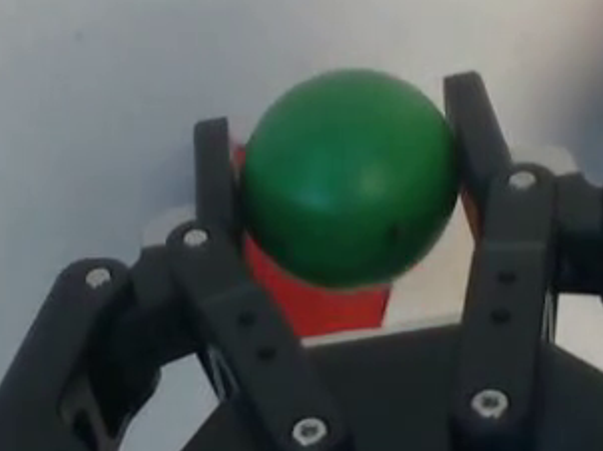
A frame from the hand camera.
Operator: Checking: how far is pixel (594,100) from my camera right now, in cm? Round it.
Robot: 37 centimeters
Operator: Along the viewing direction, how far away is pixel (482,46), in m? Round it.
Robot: 0.36 meters
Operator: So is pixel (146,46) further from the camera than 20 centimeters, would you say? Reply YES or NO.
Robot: YES
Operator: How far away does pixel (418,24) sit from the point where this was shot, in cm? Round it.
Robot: 36 centimeters
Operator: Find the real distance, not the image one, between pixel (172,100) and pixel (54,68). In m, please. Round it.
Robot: 0.04 meters
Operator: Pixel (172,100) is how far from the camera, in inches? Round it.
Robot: 15 inches
